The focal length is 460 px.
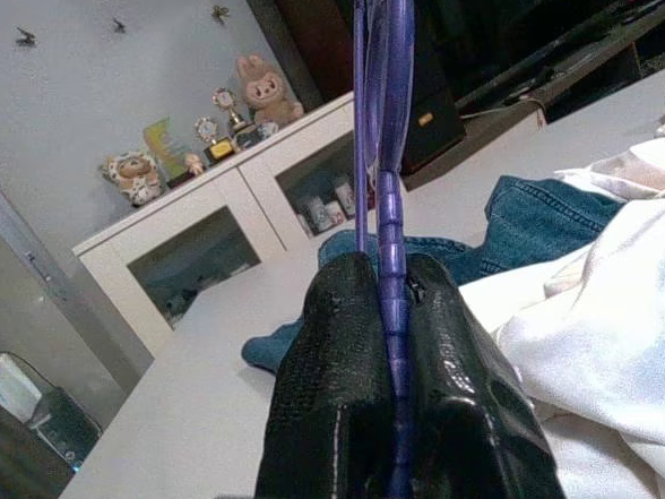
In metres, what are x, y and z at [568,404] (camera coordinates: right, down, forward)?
(0.083, 0.055, 0.161)

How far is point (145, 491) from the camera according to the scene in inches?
15.55

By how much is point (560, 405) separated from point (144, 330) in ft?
3.08

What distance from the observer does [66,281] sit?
4.059ft

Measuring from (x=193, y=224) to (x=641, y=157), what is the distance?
2.729 feet

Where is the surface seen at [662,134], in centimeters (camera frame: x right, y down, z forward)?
(33.9, -11.9, 46.3)

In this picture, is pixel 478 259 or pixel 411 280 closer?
pixel 411 280

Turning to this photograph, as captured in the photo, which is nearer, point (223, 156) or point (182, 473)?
point (182, 473)

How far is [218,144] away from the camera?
4.064ft

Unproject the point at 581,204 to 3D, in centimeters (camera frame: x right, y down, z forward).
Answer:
(18.7, -3.4, 34.0)

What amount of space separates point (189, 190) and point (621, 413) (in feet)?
3.10

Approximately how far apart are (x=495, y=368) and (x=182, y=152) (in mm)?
1281

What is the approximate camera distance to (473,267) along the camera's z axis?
35.5 cm

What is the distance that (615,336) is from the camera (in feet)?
0.52

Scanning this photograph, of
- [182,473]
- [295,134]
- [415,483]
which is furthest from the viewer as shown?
[295,134]

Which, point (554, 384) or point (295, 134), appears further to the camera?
point (295, 134)

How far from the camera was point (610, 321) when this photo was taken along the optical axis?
0.16 metres

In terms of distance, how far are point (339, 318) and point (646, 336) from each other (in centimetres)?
13.7

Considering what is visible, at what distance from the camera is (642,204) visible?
20.9 cm

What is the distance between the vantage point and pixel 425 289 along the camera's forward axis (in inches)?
3.05

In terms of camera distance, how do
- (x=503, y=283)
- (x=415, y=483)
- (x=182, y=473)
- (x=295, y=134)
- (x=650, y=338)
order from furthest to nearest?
(x=295, y=134) → (x=182, y=473) → (x=503, y=283) → (x=650, y=338) → (x=415, y=483)

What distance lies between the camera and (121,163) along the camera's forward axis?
1216 mm

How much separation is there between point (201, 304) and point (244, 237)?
255mm
